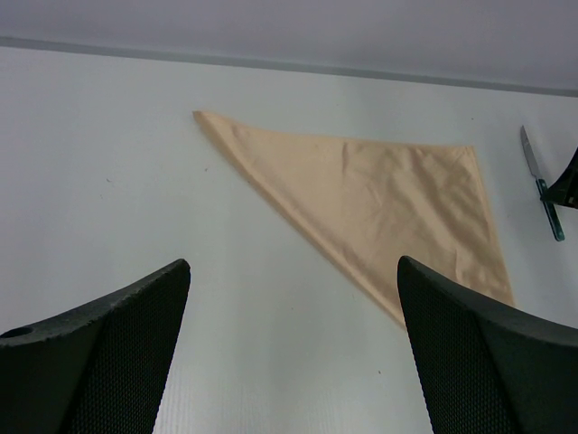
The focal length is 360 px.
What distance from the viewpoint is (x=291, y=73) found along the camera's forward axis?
613 millimetres

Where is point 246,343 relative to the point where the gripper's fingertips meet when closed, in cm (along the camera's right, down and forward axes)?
(-5.7, 13.3, 28.0)

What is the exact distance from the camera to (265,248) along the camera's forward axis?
48.1cm

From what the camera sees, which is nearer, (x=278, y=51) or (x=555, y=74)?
(x=278, y=51)

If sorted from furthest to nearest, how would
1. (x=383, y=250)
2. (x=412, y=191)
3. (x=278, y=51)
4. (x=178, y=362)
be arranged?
(x=278, y=51), (x=412, y=191), (x=383, y=250), (x=178, y=362)

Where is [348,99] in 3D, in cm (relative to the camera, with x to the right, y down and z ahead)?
(9.4, -20.6, 61.5)

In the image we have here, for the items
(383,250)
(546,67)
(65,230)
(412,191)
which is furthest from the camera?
(546,67)

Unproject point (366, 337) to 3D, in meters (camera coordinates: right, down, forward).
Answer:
(0.094, 0.155, 0.460)

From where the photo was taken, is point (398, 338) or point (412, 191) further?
point (412, 191)

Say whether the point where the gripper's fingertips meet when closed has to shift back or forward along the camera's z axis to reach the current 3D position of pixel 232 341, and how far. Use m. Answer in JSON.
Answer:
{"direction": "forward", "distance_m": 0.278}

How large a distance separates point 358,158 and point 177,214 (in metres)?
0.292

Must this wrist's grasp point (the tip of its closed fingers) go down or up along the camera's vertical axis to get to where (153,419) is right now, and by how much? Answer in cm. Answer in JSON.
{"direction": "down", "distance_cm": 4.6}

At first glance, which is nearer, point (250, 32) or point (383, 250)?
point (383, 250)

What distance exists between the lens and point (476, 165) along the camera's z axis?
0.609 meters

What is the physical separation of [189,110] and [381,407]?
493mm

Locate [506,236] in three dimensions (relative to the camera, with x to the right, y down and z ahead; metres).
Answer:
(0.342, 0.029, 0.566)

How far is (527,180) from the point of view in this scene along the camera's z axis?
2.043 ft

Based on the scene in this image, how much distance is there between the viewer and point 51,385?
0.065 m

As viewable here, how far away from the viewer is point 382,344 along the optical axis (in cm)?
46.1

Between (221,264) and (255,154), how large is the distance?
0.578 ft

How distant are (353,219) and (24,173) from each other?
1.479 feet

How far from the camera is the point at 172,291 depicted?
12.9 centimetres

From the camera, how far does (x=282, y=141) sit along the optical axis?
0.552 meters

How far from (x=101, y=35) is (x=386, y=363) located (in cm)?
64.7

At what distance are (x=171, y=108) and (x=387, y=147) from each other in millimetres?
352

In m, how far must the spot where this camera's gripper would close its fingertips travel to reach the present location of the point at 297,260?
0.336

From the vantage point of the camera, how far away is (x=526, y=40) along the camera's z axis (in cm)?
63.2
